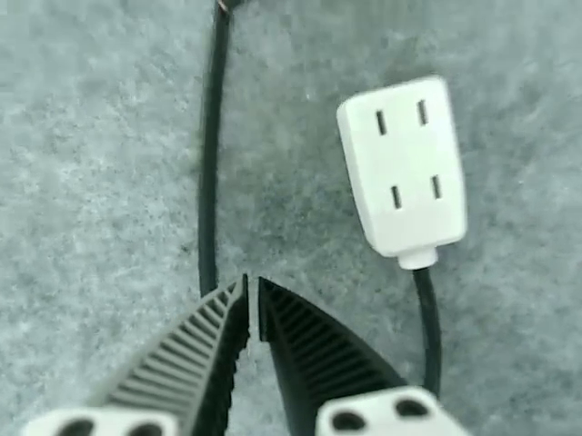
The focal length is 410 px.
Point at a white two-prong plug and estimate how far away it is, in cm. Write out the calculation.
Pixel: (396, 129)
Opposite edges: (388, 87), (427, 266)
Span in the image = sqrt((427 - 388)^2 + (266 - 87)^2) = 183 px
Real span ≈ 5.7 cm
Depth = focal length * real span / span in the image = 410 * 5.7 / 183 = 12.8 cm
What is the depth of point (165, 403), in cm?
7.7
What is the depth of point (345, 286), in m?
0.144
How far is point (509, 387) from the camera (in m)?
0.149
